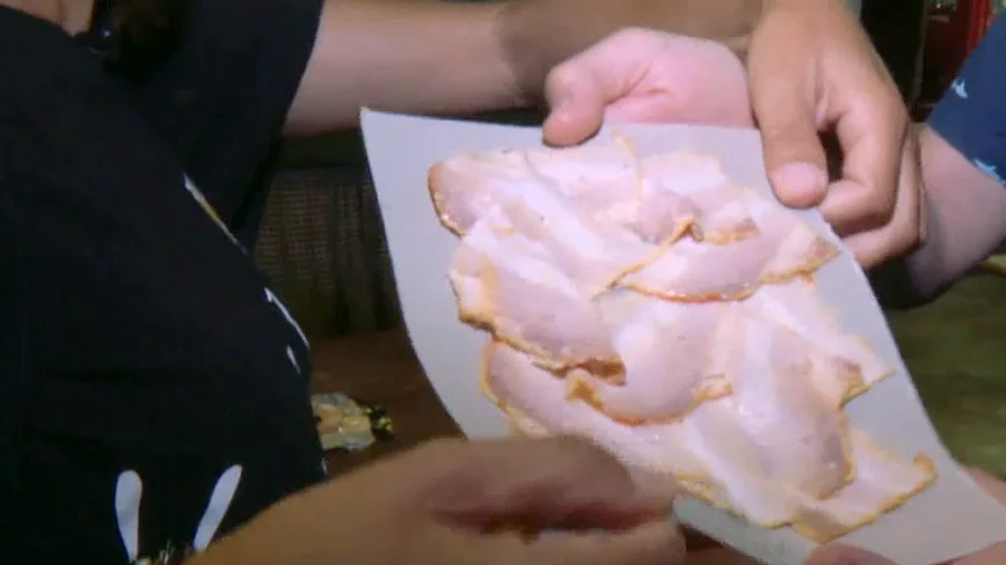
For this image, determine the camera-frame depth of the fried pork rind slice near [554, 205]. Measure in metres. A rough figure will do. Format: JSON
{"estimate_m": 0.49}
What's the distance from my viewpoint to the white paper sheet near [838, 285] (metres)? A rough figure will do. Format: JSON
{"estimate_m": 0.50}
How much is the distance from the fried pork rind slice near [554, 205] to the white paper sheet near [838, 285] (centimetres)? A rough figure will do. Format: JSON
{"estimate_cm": 12}
